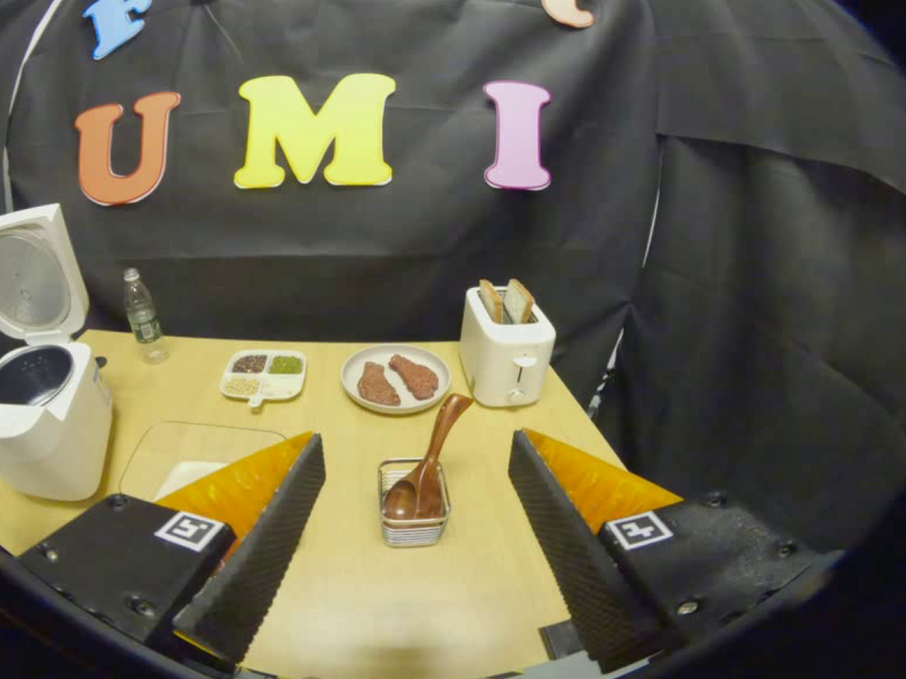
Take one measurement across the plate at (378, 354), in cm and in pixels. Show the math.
Actual span ≈ 20.3 cm
Opposite edges: (342, 379), (450, 379)
Span in the image = 450 − 342 = 108 px
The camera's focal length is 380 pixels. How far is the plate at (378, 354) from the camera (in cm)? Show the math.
Distance from the camera = focal length × actual span ÷ span in the image = 380 × 20.3 ÷ 108 = 71.4 cm
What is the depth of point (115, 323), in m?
0.750
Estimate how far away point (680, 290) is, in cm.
83.6
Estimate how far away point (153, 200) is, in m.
0.684
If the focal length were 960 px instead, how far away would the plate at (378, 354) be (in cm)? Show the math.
Distance from the camera = focal length × actual span ÷ span in the image = 960 × 20.3 ÷ 108 = 180.4 cm
